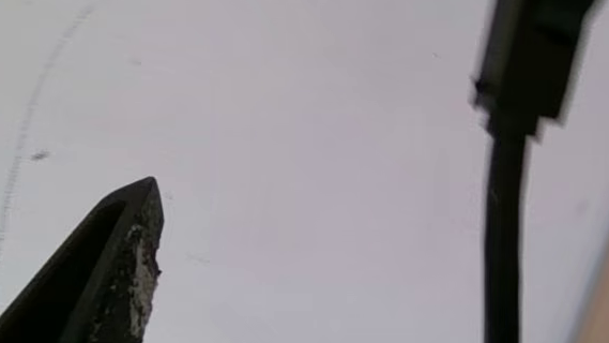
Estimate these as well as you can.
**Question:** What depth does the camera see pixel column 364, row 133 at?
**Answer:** About 17.3 in

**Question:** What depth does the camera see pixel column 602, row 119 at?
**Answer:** About 19.3 in

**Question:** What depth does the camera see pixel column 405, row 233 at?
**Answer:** About 17.6 in

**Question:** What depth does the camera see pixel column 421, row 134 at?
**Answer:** About 17.7 in

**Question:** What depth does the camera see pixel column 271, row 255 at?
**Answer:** About 16.6 in

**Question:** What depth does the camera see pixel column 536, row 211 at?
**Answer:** About 18.8 in

